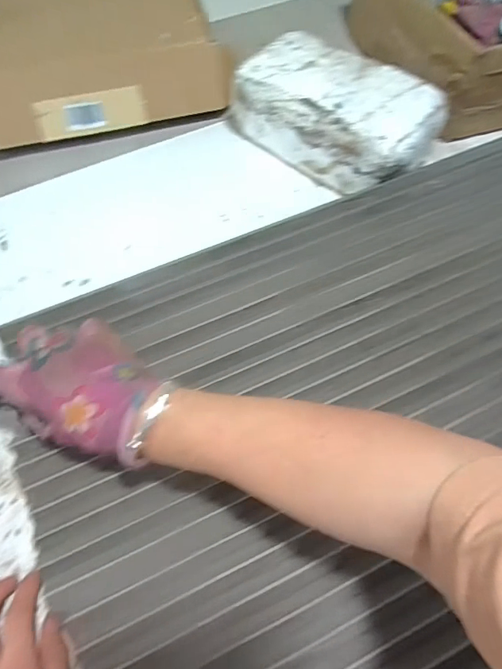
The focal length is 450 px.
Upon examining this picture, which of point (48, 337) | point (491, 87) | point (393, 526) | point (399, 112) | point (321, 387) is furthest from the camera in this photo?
point (491, 87)

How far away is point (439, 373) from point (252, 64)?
1.409 feet

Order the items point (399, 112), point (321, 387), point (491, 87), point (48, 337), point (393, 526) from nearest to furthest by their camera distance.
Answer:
point (393, 526)
point (48, 337)
point (321, 387)
point (399, 112)
point (491, 87)

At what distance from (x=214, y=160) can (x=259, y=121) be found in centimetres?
7.8

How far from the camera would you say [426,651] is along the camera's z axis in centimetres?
28.5

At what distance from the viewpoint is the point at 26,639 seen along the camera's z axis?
32.9 centimetres

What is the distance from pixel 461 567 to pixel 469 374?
0.235 meters

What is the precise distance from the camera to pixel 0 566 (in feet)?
1.246

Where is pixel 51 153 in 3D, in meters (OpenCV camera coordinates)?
(-0.279, -0.252, 0.632)

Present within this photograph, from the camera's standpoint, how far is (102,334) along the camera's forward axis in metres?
0.362

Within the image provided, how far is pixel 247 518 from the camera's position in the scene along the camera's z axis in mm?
340

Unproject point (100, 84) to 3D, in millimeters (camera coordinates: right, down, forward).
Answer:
(-205, -341, 617)

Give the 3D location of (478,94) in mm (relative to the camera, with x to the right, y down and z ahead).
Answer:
(282, -297, 561)

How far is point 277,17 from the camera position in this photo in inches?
31.05

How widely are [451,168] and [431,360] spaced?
25.5cm

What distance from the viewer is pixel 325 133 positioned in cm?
53.0

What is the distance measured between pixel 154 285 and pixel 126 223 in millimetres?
168

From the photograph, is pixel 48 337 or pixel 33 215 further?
pixel 33 215

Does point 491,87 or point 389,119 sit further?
point 491,87

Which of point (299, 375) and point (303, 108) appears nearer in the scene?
point (299, 375)

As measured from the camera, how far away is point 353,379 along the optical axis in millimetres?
393

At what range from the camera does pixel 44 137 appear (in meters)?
0.621

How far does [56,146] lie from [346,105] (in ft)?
1.323
